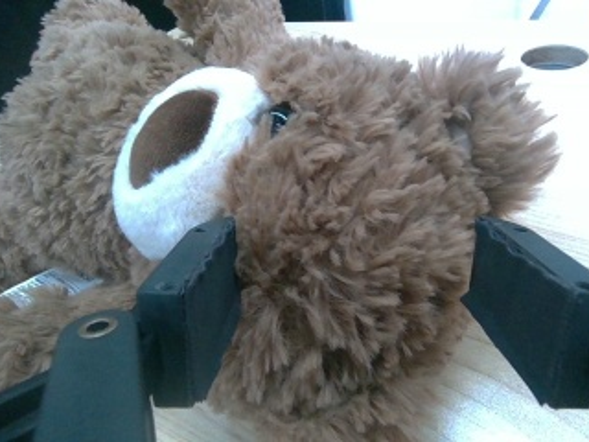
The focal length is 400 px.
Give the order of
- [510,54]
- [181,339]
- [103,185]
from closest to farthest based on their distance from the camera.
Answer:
[181,339] → [103,185] → [510,54]

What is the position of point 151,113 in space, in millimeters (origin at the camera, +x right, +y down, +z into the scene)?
(-49, -37, 141)

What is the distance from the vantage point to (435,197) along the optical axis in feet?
0.38

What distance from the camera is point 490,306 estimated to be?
3.51 inches

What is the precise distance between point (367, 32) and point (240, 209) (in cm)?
41.7

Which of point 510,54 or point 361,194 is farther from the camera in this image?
point 510,54

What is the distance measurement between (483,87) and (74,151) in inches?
6.90

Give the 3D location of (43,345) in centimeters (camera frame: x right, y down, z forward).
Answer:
(-10.4, 5.1, 17.2)

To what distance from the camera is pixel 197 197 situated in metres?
0.12

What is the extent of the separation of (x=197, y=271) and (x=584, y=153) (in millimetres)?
248

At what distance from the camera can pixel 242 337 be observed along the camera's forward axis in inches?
4.21

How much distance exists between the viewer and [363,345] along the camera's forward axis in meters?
0.11

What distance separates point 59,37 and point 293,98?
7.10 inches

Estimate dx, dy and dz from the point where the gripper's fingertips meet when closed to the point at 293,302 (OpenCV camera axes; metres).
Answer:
(-0.017, 0.016, 0.001)

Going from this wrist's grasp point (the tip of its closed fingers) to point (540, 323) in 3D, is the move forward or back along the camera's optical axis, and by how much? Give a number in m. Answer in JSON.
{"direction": "back", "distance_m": 0.039}

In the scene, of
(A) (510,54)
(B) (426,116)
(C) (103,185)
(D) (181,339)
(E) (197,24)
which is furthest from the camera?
(A) (510,54)

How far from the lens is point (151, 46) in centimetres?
20.7

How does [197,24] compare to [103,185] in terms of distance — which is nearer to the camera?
[103,185]

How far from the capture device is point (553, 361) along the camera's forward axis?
0.227 ft

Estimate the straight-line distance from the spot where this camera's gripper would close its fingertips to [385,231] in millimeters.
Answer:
10

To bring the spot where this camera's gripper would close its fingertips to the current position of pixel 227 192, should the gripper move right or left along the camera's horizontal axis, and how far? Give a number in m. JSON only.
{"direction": "left", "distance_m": 0.036}

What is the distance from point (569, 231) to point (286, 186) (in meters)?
0.16

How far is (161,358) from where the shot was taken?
7.1cm

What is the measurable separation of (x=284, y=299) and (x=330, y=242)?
21 millimetres

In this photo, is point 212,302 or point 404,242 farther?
point 404,242

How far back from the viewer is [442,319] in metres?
0.10

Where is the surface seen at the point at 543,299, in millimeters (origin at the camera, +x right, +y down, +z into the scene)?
(47, 15, 72)
